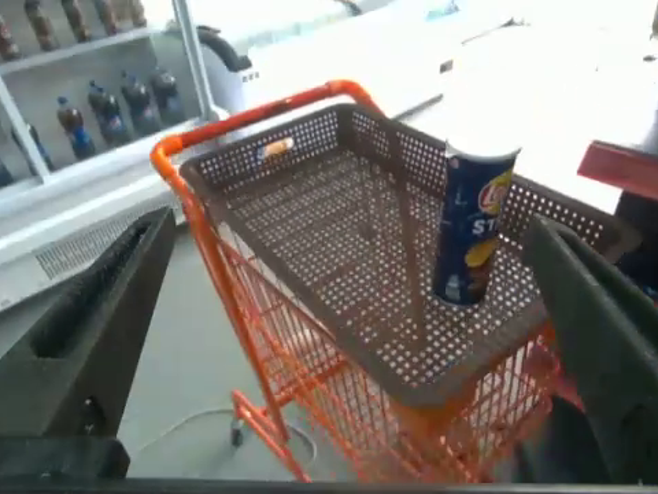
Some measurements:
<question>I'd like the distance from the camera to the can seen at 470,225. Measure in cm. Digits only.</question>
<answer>45.3</answer>
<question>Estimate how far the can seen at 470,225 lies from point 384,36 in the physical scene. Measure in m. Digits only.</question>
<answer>1.806</answer>
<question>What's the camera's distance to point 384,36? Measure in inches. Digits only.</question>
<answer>79.2</answer>
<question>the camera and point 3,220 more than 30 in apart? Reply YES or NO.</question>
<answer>YES</answer>
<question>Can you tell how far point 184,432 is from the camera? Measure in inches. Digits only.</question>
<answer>48.2</answer>
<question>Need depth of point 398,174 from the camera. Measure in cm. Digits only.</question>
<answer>73.8</answer>
